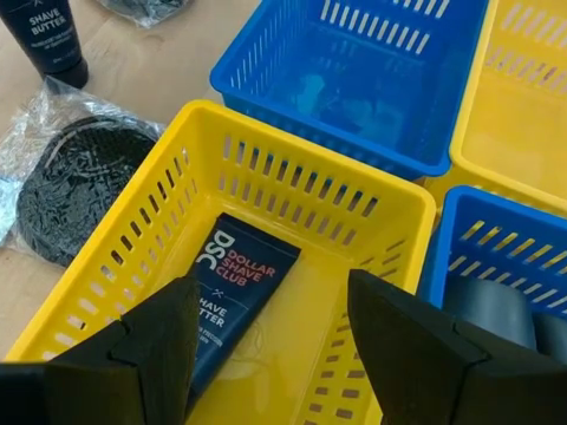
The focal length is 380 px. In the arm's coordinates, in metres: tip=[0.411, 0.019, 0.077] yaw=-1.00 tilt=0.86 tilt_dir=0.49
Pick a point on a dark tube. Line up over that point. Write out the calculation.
Dark tube: pixel (44, 34)
Going straight down, the gripper lands at: (245, 335)
Offset right in the image ≈ -0.111 m
Offset up in the image ≈ 0.151 m
Image right, in the arm's axes = (cos(yaw), sin(yaw)) = (cos(-1.00), sin(-1.00)) = (0.540, -0.841)
Image up, in the arm's axes = (-sin(yaw), cos(yaw)) = (0.841, 0.540)
Move = offset right × image right + offset up × image up = -0.111 × (0.540, -0.841) + 0.151 × (0.841, 0.540) = (0.067, 0.175) m
Goal = tip + move = (0.411, 0.019) + (0.067, 0.175) = (0.478, 0.194) m
Length of the move = √(0.067² + 0.175²) = 0.187 m
Lined up before moving (within 0.02 m)? 0.187 ≥ 0.02, so no
